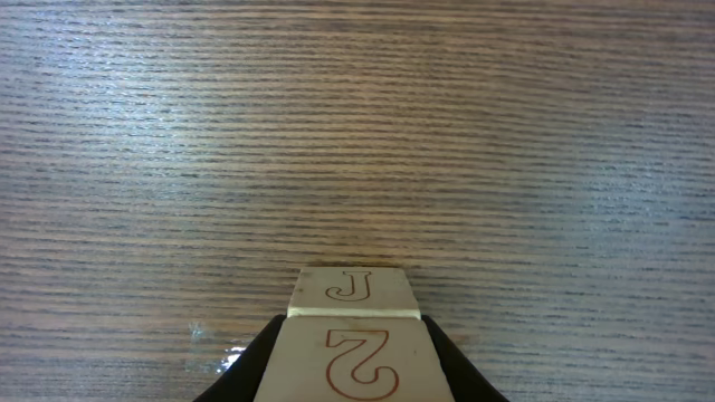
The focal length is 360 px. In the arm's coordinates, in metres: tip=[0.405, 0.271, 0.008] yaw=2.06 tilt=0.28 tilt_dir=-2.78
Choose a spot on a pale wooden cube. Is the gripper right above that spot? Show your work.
Pale wooden cube: pixel (343, 359)
Where the gripper would land: (351, 303)
Offset right in the picture ≈ -0.003 m
Offset up in the picture ≈ 0.009 m (measured in the arm's xy plane; from this camera angle, the point appears below the landing spot)
Picture right, in the arm's axes = (cos(yaw), sin(yaw)) = (cos(2.06), sin(2.06)) = (-0.470, 0.883)
Picture up, in the arm's axes = (-sin(yaw), cos(yaw)) = (-0.883, -0.470)
Move = offset right × picture right + offset up × picture up = -0.003 × (-0.470, 0.883) + 0.009 × (-0.883, -0.470) = (-0.007, -0.007) m
New position = tip + move = (0.405, 0.271) + (-0.007, -0.007) = (0.398, 0.264) m
Length of the move = √((-0.007)² + (-0.007)²) = 0.010 m
Lined up (within 0.02 m)? 0.010 < 0.02, so yes
